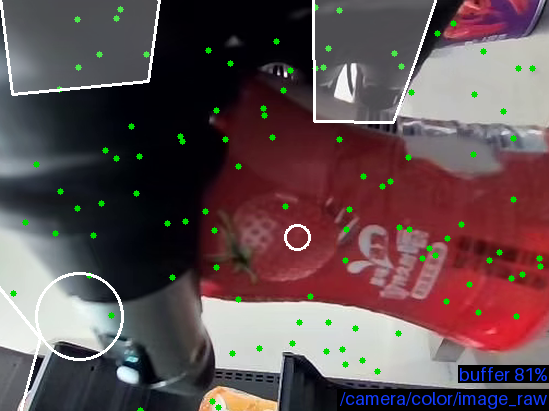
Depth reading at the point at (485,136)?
8.6 centimetres.
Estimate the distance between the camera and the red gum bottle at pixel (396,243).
7.8 centimetres.
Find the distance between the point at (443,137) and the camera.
8.4 centimetres.
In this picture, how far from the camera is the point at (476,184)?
7.9 centimetres.
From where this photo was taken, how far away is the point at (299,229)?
7.6 centimetres.
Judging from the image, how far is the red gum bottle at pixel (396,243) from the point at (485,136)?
3.5 centimetres.
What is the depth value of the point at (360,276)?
8.3 centimetres.
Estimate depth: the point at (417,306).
8.7 centimetres.
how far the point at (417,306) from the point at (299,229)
4.0 centimetres.
